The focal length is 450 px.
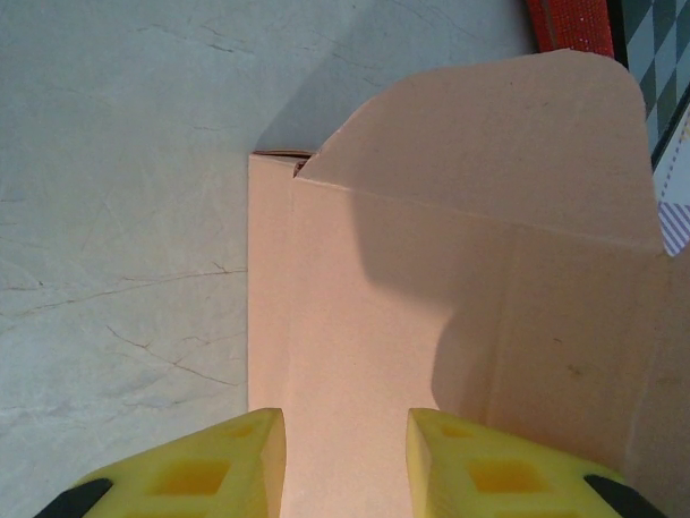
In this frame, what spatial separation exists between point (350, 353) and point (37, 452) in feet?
0.360

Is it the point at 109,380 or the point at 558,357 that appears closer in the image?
the point at 558,357

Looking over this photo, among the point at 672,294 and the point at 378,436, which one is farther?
the point at 378,436

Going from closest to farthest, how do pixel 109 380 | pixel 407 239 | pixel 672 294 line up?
1. pixel 672 294
2. pixel 407 239
3. pixel 109 380

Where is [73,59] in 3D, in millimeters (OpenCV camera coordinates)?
(-77, -56, 125)

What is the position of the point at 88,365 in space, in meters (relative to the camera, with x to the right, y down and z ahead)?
(-0.086, 0.036, 0.147)

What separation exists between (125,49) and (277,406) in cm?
13.1

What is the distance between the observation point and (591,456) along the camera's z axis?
0.072m

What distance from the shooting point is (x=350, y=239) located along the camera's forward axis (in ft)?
0.392

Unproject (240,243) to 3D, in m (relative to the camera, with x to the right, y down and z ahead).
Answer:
(-0.041, -0.006, 0.175)

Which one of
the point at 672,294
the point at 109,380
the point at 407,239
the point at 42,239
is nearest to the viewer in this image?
the point at 672,294

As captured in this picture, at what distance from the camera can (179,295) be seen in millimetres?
163

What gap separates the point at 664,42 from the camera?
32.1 cm

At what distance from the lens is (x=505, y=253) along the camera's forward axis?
0.269 ft

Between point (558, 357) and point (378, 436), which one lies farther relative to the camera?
point (378, 436)

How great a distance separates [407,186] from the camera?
10.2 cm

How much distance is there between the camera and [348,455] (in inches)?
5.21

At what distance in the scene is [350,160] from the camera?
0.394 feet

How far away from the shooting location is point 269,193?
156mm

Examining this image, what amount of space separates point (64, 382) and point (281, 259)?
8.1 centimetres

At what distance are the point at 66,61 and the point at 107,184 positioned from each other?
1.39 inches

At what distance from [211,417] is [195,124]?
0.118 metres
